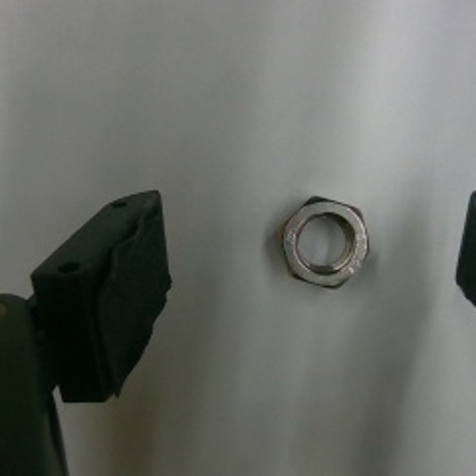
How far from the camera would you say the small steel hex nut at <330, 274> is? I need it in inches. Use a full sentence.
Measured from the camera, the small steel hex nut at <330, 274> is 4.3 inches away.
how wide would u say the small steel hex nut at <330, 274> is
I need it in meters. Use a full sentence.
The real-world width of the small steel hex nut at <330, 274> is close to 0.023 meters.
